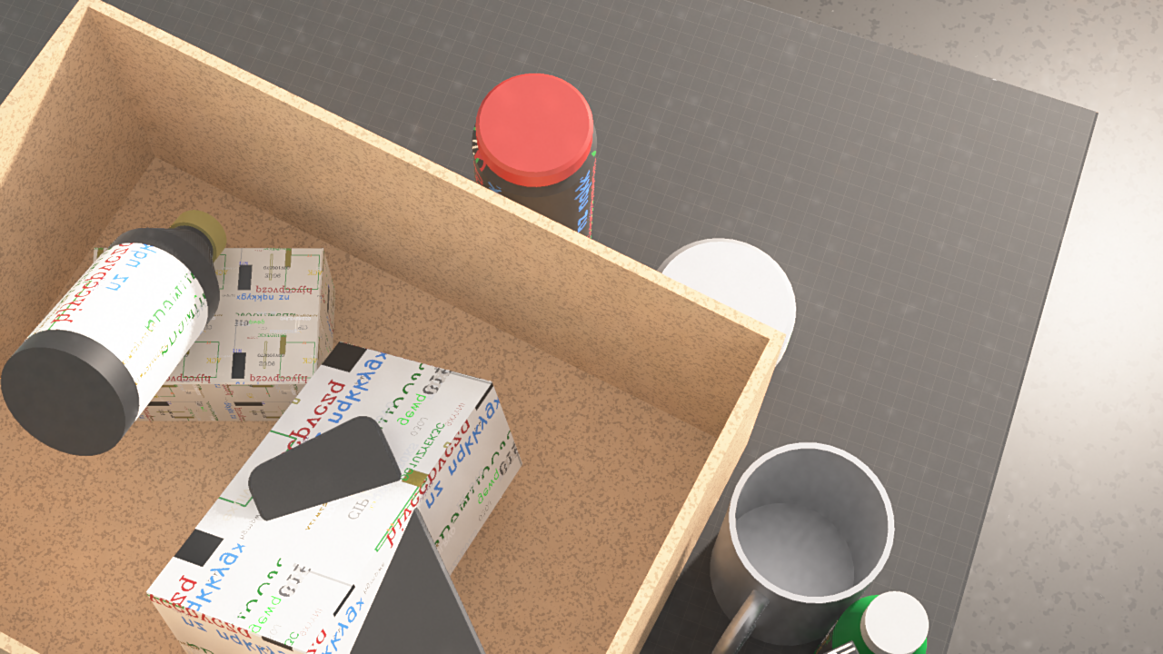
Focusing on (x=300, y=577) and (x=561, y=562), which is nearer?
(x=300, y=577)

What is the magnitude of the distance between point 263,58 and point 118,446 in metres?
0.262

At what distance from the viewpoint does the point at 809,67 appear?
1.078 meters

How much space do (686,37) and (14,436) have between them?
46.9cm

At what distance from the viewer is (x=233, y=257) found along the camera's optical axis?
3.115 ft

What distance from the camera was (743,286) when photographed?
983 mm

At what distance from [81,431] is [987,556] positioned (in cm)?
101.3

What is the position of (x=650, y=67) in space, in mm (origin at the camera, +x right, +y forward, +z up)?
(43, 1076, 162)

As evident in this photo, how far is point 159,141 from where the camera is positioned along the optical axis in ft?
3.323

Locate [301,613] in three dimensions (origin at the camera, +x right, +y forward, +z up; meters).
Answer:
(-0.131, 0.808, -0.134)

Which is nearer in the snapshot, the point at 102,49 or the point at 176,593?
the point at 176,593

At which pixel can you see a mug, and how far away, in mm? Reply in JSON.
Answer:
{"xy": [799, 545], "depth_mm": 960}

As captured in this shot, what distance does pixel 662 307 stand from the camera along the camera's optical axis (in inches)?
33.76

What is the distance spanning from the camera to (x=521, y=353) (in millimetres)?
999

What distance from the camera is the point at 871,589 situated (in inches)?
37.62

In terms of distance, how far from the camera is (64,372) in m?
0.806

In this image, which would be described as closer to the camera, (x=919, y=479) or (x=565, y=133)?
(x=565, y=133)

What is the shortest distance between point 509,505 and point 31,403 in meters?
0.271
